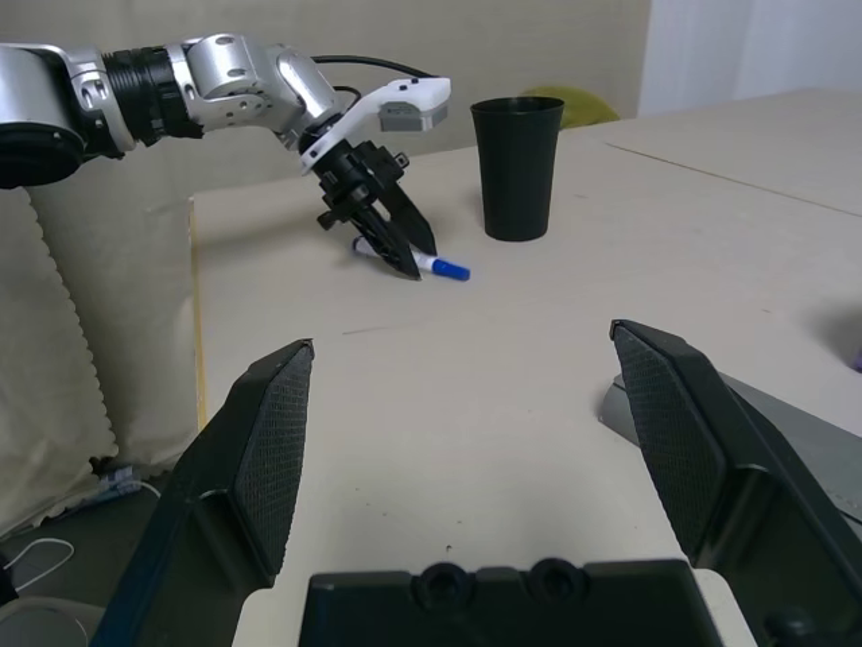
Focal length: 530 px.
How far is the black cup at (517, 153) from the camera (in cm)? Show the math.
Real span ≈ 13.6 cm
Edges: (517, 97), (517, 240)
Apparent span = 240 − 97 = 143 px
Depth = focal length × real span / apparent span = 530 × 13.6 / 143 = 50.4 cm
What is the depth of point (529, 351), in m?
0.368
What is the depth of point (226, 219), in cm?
62.8
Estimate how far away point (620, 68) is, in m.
1.251
